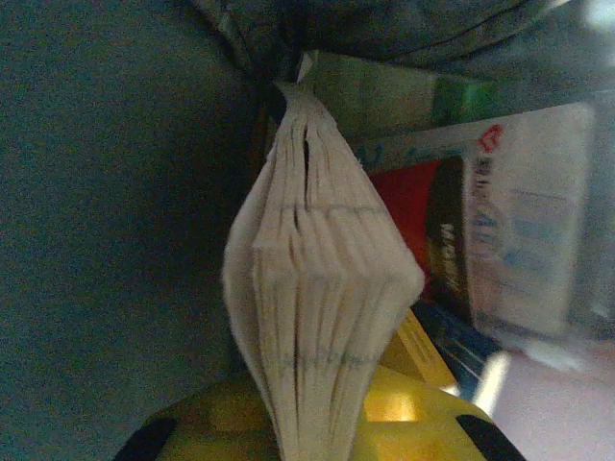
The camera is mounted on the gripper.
Measured from the camera, the farther of the point at x=236, y=308 and the point at x=472, y=345 is the point at x=472, y=345.
The straight-line distance between the point at x=202, y=430 and the point at x=342, y=196 is 46 mm.
The z-distance from the camera to the point at x=160, y=439 is 58 mm.
The Euclidean distance from the point at x=160, y=439 to the point at x=236, y=308 measures 25 mm.
In the real scene, the point at x=352, y=239 and the point at x=232, y=392 are separated by 39 mm, point to point.
Looking through the camera, the point at x=342, y=196 is about 66 mm away.
